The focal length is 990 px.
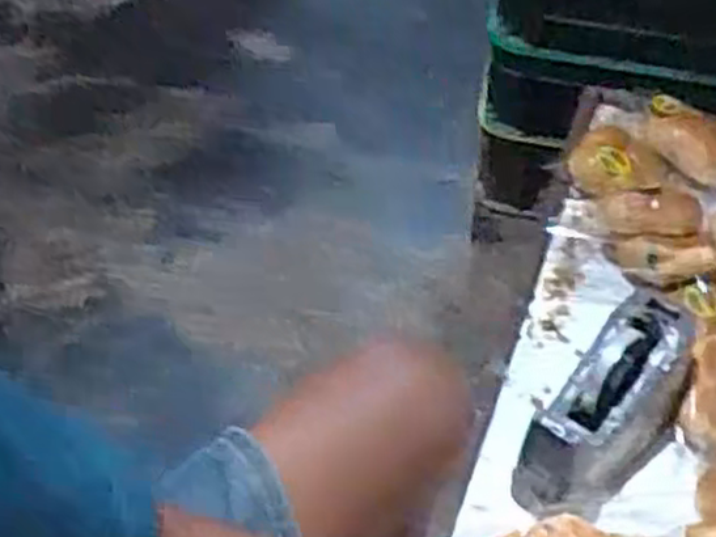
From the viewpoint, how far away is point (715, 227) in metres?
0.95

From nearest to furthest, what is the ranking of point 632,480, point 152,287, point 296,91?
point 632,480 < point 152,287 < point 296,91

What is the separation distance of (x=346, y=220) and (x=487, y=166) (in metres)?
0.21

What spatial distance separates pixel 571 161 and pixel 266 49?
78.1 cm

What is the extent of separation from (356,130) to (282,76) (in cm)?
16.2

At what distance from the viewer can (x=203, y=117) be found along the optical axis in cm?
155.6

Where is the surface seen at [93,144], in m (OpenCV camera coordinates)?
(-0.389, -0.182, 1.553)

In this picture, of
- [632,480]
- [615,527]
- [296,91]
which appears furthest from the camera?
[296,91]

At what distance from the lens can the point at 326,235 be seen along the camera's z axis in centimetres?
138.5

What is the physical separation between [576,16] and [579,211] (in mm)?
260

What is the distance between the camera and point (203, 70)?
1.68 meters

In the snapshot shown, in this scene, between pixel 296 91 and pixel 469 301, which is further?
pixel 296 91

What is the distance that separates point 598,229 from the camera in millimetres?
1005

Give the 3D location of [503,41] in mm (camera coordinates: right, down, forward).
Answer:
(184, -284, 1247)

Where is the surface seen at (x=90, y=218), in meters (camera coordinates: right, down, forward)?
(-0.348, -0.065, 1.371)

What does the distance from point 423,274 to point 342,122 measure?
1.343 feet

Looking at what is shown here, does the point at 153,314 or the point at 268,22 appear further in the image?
the point at 268,22

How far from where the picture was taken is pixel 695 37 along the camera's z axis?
1162 mm

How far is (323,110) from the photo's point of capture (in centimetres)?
164.0

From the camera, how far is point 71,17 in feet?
5.69

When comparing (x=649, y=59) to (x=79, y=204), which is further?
(x=79, y=204)

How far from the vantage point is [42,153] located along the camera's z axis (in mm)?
1483

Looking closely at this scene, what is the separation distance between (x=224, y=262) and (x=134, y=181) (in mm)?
195
